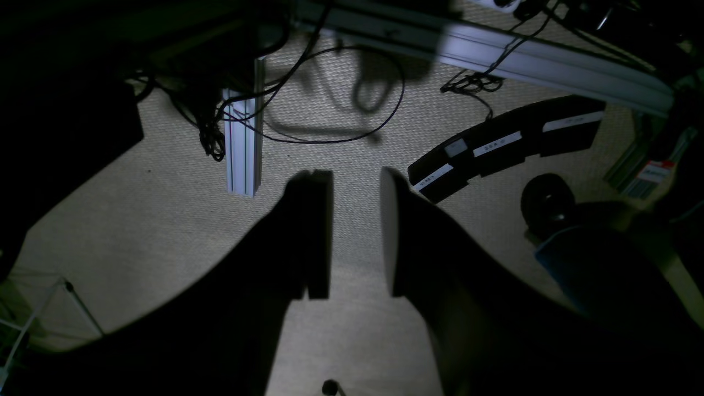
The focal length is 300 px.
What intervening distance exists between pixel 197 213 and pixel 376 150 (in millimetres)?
457

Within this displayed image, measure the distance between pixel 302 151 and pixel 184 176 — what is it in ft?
0.906

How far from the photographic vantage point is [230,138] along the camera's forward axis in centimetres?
56.4

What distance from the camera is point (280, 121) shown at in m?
0.575

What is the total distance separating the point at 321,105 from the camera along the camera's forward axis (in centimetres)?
55.4

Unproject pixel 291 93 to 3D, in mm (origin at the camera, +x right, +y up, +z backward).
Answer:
(-110, 189, -542)

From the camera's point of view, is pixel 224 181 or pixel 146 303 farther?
pixel 146 303

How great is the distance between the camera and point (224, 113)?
52.8 cm

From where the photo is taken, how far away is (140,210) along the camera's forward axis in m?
0.724

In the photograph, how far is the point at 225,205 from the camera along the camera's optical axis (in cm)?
70.8

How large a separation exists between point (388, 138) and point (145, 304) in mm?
921

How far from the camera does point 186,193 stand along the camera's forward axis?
692 millimetres

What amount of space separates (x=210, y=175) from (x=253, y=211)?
0.124 meters

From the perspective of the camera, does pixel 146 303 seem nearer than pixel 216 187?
No

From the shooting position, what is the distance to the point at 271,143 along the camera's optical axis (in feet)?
1.990

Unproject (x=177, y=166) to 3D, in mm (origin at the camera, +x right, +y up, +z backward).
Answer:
(-379, 69, -648)

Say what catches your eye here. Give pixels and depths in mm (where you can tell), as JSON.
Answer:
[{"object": "aluminium post", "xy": [242, 148], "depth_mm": 580}, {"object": "black curved bar", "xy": [506, 145]}]
